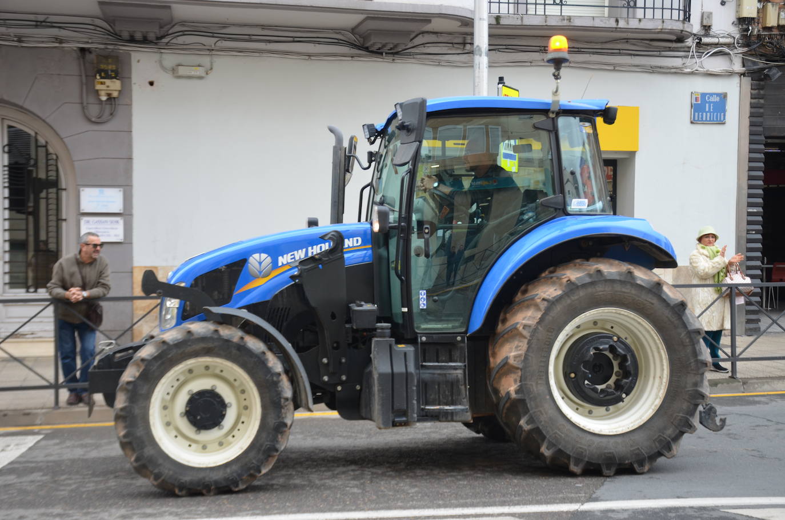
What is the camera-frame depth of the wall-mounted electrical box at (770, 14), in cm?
1274.2
